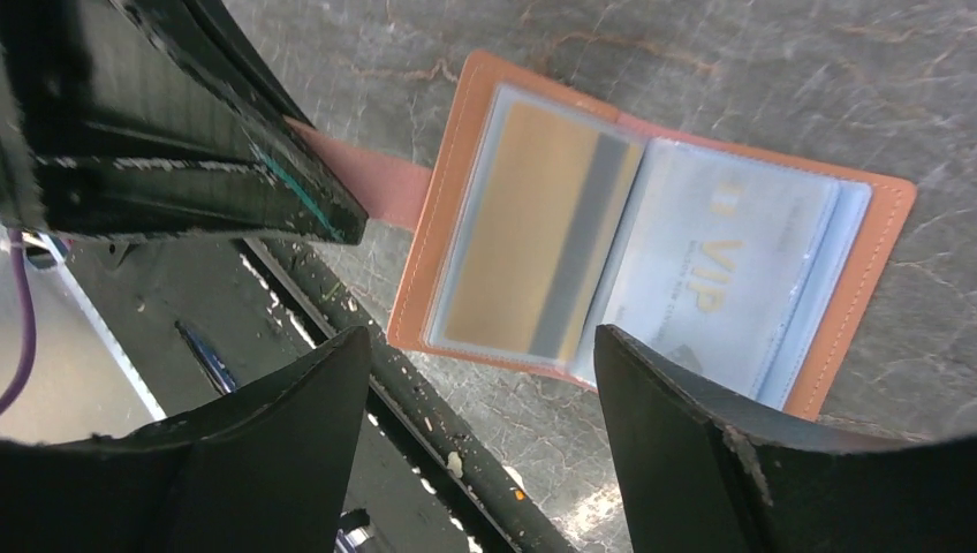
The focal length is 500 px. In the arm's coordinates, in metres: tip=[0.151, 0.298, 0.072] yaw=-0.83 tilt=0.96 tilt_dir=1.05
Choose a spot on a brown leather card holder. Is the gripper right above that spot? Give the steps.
Brown leather card holder: at (657, 248)
Spot straight below the gripper: (526, 324)
Gap right in the picture: about 0.046 m
Gap up in the picture: about 0.028 m
Picture right, in the arm's axes = (cos(yaw), sin(yaw)) = (cos(-0.83), sin(-0.83)) = (0.675, -0.738)
Picture up, in the arm's axes = (-sin(yaw), cos(yaw)) = (0.738, 0.675)
Move = gap right * picture right + gap up * picture up = 0.046 * (0.675, -0.738) + 0.028 * (0.738, 0.675) = (0.052, -0.015) m
Target = tip + move = (0.151, 0.298) + (0.052, -0.015) = (0.203, 0.283) m
Length of the move = sqrt(0.052^2 + (-0.015)^2) = 0.054 m
Lined up (within 0.02 m)? 0.054 >= 0.02, so no
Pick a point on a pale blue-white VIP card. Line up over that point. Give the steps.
Pale blue-white VIP card: at (720, 271)
Spot straight below the gripper: (526, 324)
Gap right in the picture: about 0.067 m
Gap up in the picture: about 0.019 m
Picture right, in the arm's axes = (cos(yaw), sin(yaw)) = (cos(-0.83), sin(-0.83)) = (0.675, -0.738)
Picture up, in the arm's axes = (-sin(yaw), cos(yaw)) = (0.738, 0.675)
Move = gap right * picture right + gap up * picture up = 0.067 * (0.675, -0.738) + 0.019 * (0.738, 0.675) = (0.059, -0.037) m
Target = tip + move = (0.151, 0.298) + (0.059, -0.037) = (0.210, 0.261) m
Length of the move = sqrt(0.059^2 + (-0.037)^2) = 0.070 m
Lined up before moving (within 0.02 m)? 0.070 >= 0.02, so no
